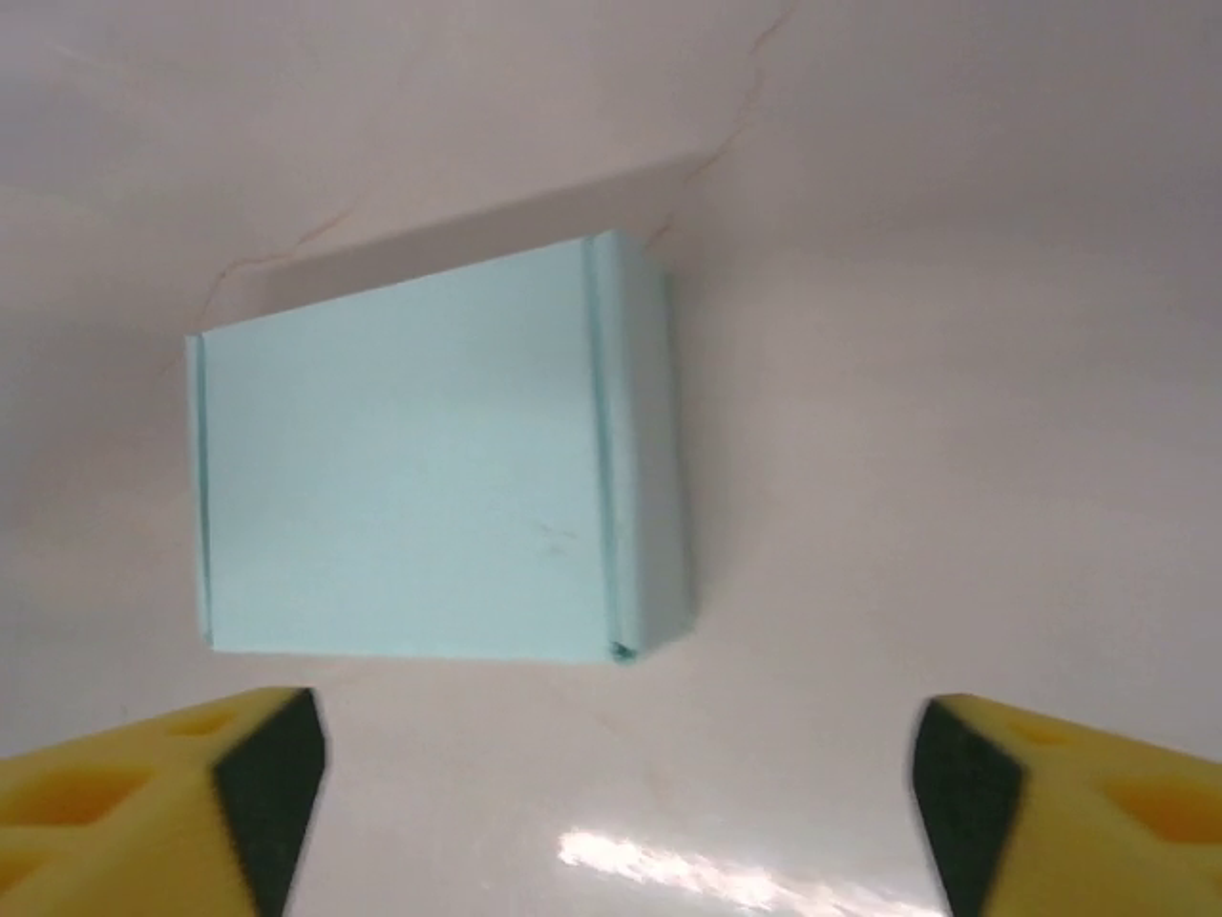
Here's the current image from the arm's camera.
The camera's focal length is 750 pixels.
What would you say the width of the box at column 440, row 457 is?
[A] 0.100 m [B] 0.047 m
A
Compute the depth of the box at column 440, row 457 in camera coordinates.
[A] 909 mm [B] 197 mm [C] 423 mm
B
